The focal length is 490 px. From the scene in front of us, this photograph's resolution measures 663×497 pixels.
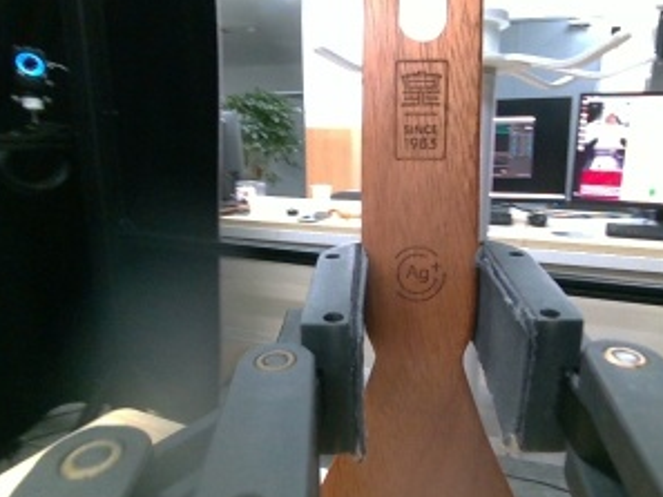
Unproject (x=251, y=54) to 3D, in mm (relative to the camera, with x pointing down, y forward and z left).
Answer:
(-1970, 5028, 803)

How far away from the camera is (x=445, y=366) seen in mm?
98

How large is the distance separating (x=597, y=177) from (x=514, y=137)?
0.310m

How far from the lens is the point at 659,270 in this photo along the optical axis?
3.901 ft

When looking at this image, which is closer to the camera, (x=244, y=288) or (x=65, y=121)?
(x=65, y=121)

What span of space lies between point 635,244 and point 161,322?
1.404 metres

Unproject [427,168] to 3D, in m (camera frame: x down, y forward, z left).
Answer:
(-0.016, 0.097, -0.020)

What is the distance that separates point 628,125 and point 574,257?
1.784 feet

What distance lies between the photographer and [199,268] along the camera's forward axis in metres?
1.430

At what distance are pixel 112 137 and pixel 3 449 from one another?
922mm

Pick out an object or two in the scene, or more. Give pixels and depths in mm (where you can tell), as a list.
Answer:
- spatula [423, 210]: 98 mm
- hook [585, 56]

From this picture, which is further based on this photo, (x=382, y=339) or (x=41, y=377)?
(x=41, y=377)

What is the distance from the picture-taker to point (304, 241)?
4.563 ft

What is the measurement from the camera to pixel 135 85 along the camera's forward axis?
4.668ft

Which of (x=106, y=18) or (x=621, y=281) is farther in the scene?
(x=106, y=18)

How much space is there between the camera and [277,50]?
4.901 metres

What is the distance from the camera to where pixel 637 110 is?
1.441 metres

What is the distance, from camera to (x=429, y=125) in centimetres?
9.6
